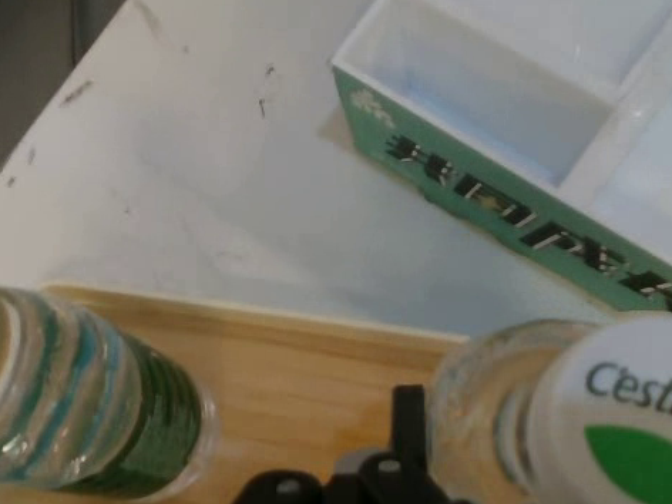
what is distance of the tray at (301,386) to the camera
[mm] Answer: 383mm
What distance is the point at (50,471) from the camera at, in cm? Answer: 26cm
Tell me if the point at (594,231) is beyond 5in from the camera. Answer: yes
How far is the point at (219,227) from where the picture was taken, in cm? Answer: 42cm
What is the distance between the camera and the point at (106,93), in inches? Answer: 18in
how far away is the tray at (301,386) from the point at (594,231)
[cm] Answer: 15cm
